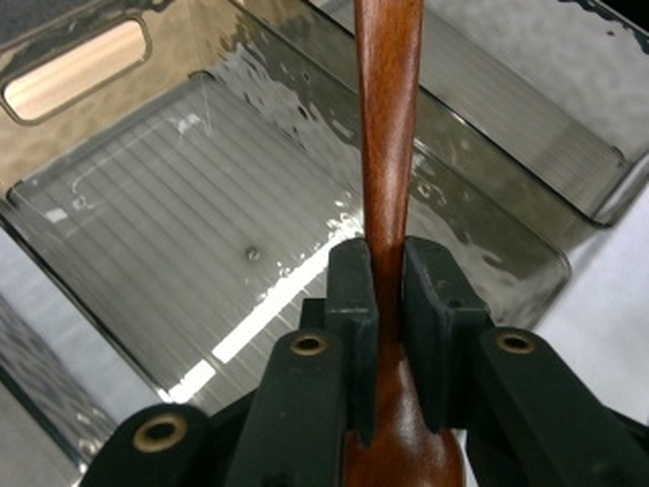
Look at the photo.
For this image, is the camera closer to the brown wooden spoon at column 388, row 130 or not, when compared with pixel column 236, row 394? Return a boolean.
True
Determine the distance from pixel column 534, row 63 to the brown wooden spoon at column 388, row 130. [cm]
30.3 cm
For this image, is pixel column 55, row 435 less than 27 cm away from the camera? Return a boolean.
True
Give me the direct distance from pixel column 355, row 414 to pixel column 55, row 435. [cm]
12.2 cm
